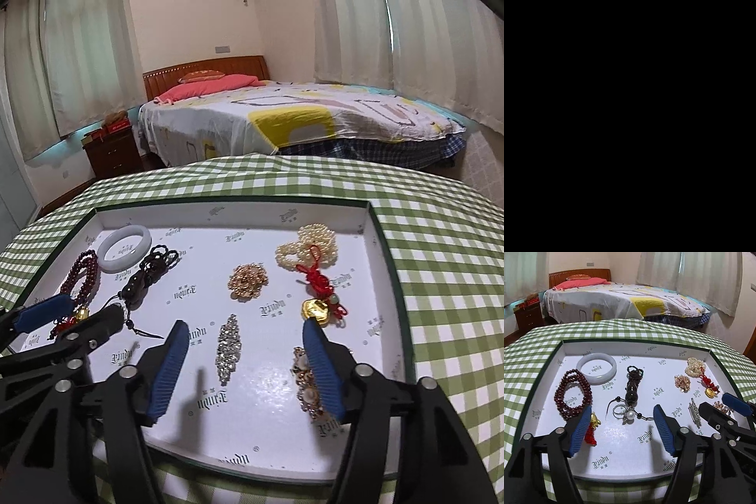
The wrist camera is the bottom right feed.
Between the small gold charm at (594, 419) and the dark gourd pendant at (632, 390), the one that comes first in depth is the small gold charm.
The distance from the camera to the red beads at (572, 395) is 0.155 metres.
The photo places the tray at (622, 451) at a depth of 0.113 metres.
Straight-line distance, the small gold charm at (594, 419) to the dark gourd pendant at (632, 390): 0.060 metres.
The direct distance between the tray at (622, 451) and the red beads at (572, 395) works out to 0.102 metres.
